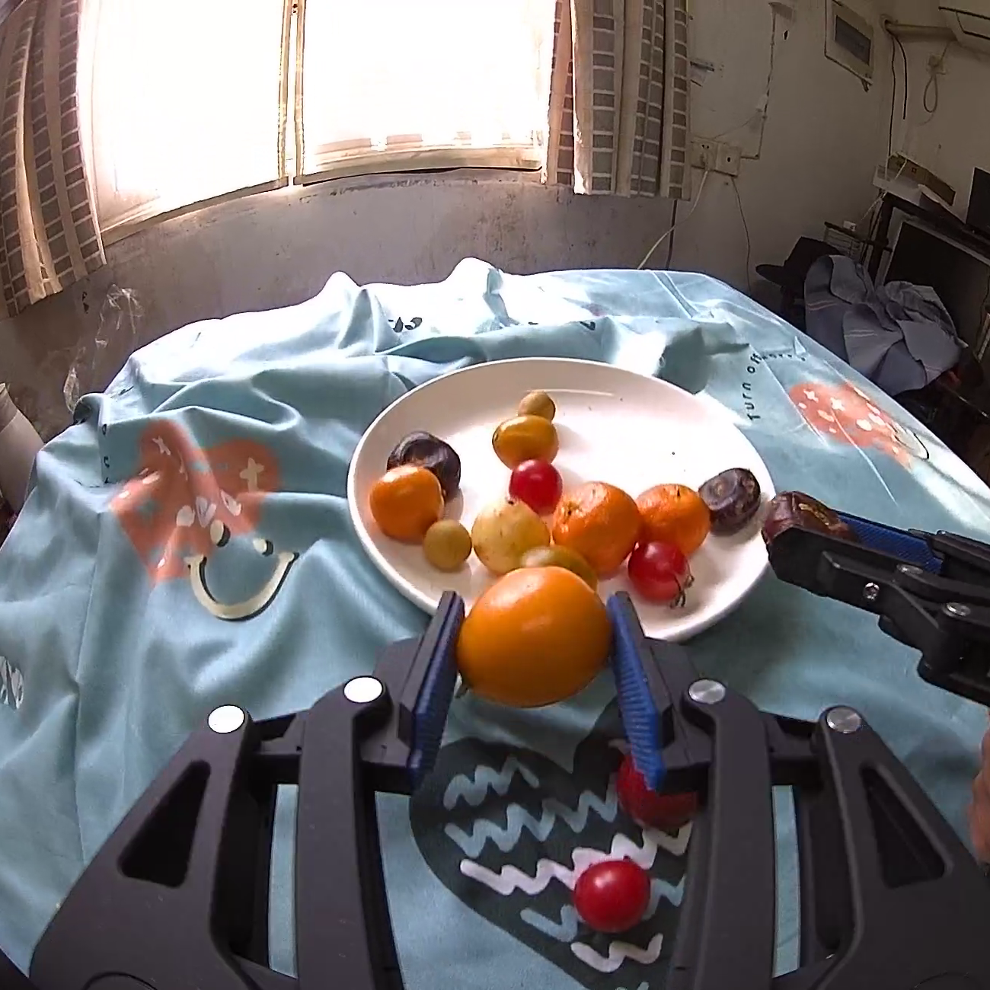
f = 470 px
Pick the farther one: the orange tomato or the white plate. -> The white plate is deeper.
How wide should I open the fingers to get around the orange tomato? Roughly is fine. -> Around 4 centimeters, I'd say.
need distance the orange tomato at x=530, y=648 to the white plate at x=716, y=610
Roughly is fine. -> Approximately 13 centimeters.
